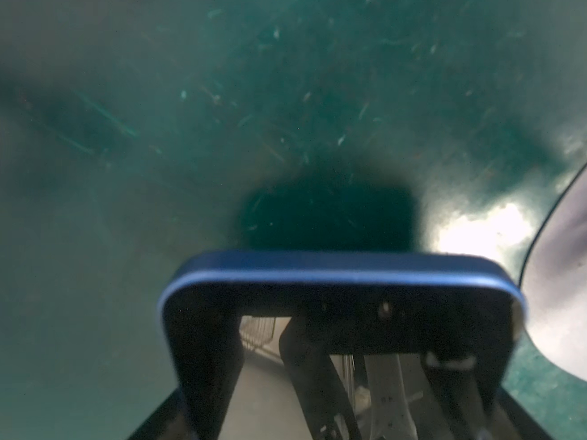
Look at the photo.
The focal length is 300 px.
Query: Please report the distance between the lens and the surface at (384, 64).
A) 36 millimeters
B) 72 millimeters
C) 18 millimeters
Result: B
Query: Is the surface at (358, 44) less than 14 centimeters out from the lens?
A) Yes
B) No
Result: A
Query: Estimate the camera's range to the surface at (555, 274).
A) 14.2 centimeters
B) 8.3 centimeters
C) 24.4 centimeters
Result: B
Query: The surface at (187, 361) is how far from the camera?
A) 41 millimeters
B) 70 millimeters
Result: B
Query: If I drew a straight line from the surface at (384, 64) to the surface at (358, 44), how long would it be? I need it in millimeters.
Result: 8 millimeters.
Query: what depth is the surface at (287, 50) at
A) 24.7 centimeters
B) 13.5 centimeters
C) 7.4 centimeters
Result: C
